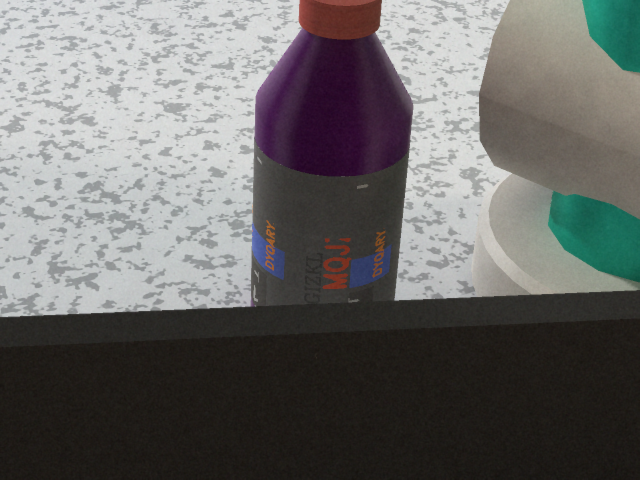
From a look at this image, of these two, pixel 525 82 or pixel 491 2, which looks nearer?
pixel 525 82

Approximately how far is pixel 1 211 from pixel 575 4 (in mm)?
284

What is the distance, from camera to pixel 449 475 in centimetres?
30.5

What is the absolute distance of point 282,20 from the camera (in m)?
0.81

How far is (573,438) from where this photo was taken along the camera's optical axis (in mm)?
304

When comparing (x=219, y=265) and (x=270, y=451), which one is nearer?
(x=270, y=451)

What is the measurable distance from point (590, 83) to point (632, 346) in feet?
0.72

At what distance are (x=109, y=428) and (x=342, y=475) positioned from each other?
2.18 inches

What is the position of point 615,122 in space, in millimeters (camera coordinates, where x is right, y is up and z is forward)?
(111, 44, 490)

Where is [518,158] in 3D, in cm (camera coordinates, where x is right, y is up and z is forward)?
(8.1, 3.3, 53.3)

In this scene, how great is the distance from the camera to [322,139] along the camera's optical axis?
47.5 centimetres

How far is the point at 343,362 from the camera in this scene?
282 millimetres

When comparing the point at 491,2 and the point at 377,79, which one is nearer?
the point at 377,79

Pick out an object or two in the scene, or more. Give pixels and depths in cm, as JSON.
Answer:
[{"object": "bottle", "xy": [330, 163], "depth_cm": 48.0}]

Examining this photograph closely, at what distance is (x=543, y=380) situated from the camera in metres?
0.29

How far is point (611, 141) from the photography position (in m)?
0.49

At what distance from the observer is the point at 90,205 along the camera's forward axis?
0.62 meters

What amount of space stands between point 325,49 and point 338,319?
211 millimetres
